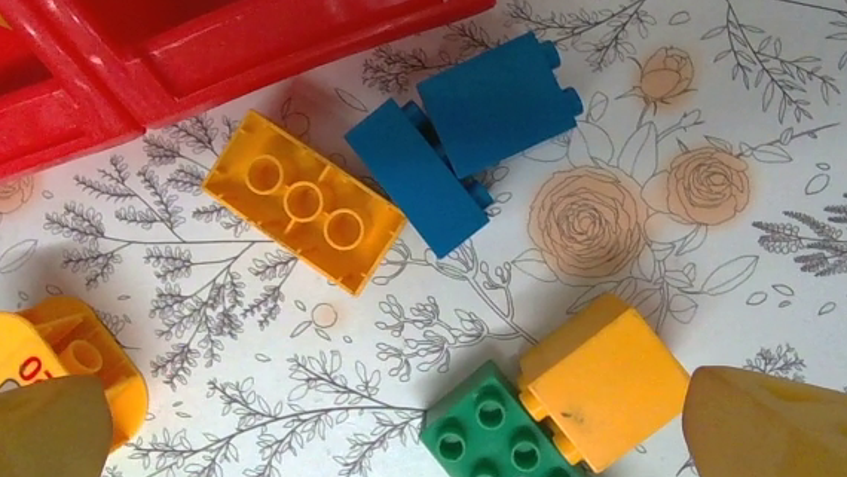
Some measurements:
### Suppose a pointer is wrongly resting on the green studded brick near (x=502, y=462) instead of the yellow plastic brick near (x=269, y=177). To fix it, should it slide right or left in the picture?
left

### With y pointing up, when moving the mouse from the green studded brick near (x=502, y=462) to the yellow plastic brick near (x=269, y=177), is the vertical offset negative or positive?
positive

### If you reflected this image in a mirror held along its bottom edge, would the reflection show the blue lego near (x=497, y=106) to the right or left of the yellow plastic brick near (x=269, y=177)?
right

